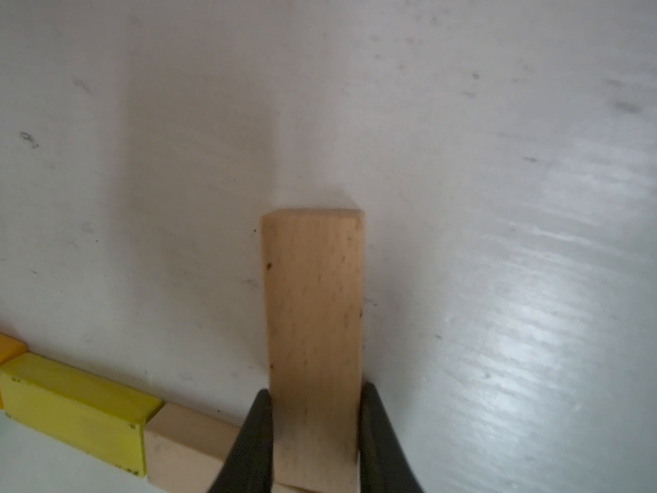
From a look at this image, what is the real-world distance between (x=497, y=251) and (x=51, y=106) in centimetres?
16.3

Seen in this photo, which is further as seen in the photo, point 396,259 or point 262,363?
point 262,363

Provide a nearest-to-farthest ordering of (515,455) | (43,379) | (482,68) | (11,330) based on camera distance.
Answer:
(482,68)
(515,455)
(43,379)
(11,330)

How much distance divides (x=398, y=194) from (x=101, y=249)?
0.12m

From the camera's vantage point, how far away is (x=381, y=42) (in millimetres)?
73

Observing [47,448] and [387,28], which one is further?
[47,448]

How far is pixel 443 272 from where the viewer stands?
8.3 cm

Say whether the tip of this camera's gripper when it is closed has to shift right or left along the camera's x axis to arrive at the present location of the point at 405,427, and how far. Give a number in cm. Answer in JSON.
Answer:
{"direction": "right", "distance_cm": 3.3}

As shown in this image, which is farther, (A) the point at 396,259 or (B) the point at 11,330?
(B) the point at 11,330

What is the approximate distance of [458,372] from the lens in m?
0.09

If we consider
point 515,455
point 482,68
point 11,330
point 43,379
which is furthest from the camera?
point 11,330

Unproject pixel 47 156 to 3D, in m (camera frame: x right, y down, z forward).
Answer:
(-0.115, -0.034, 0.104)

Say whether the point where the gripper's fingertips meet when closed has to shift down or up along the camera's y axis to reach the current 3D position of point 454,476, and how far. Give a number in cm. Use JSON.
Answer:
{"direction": "down", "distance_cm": 2.5}

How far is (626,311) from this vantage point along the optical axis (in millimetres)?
76

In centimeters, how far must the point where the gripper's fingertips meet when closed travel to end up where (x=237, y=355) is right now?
3.4

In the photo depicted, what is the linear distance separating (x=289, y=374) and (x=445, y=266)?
0.177ft

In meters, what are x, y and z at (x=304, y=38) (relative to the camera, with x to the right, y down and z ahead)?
(-0.007, -0.054, 0.076)

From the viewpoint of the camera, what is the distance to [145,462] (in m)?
0.11

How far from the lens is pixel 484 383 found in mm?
90

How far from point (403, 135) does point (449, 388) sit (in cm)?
7.5

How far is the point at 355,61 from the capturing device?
0.07 metres

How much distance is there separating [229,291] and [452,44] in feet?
0.32

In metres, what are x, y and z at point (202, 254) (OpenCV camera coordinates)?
(-0.047, 0.003, 0.100)

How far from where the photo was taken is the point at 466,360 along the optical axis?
0.293 ft

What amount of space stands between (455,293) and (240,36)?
9.5cm

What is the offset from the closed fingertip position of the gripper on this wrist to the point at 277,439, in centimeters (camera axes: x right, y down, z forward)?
(-0.9, 0.7, -0.9)

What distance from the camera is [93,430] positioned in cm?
11.0
